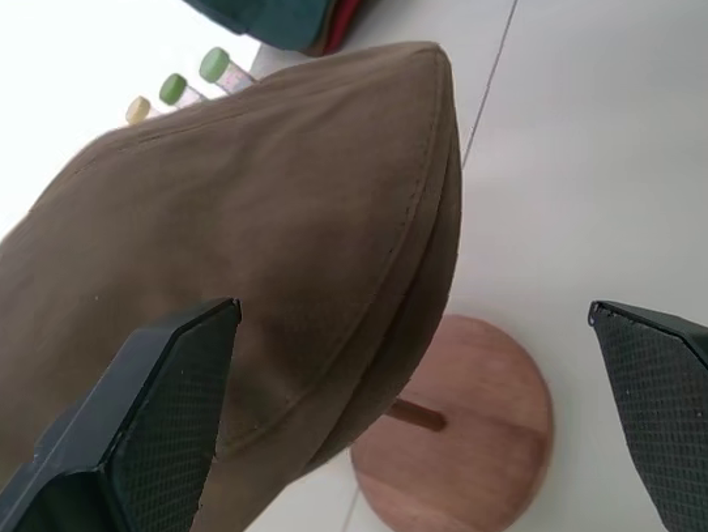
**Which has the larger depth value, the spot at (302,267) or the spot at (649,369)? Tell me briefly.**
Looks like the spot at (302,267).

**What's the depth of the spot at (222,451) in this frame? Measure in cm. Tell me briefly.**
Its depth is about 10.4 centimeters.

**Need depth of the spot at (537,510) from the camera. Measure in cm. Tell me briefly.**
Looks like 27.8 centimeters.

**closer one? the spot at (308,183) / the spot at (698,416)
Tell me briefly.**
I'd say the spot at (698,416).

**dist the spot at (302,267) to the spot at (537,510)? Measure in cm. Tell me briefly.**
My estimate is 24.0 centimeters.

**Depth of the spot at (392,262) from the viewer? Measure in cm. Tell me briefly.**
The depth is 11.0 centimeters.

